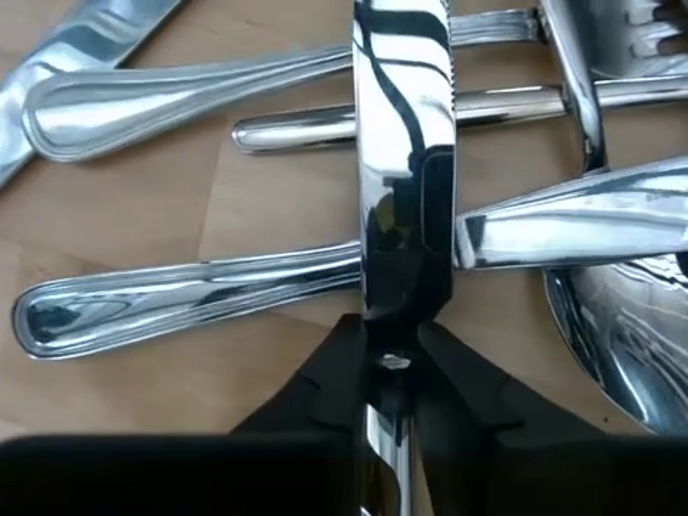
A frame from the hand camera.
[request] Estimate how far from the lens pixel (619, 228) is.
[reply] approximately 9.1cm
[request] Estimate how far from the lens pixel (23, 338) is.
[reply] approximately 11.4cm
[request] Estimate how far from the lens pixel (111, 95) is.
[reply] approximately 10.7cm
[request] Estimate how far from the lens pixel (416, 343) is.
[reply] approximately 9.1cm
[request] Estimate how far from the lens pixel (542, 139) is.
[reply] approximately 9.9cm
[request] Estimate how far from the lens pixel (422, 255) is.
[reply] approximately 9.2cm
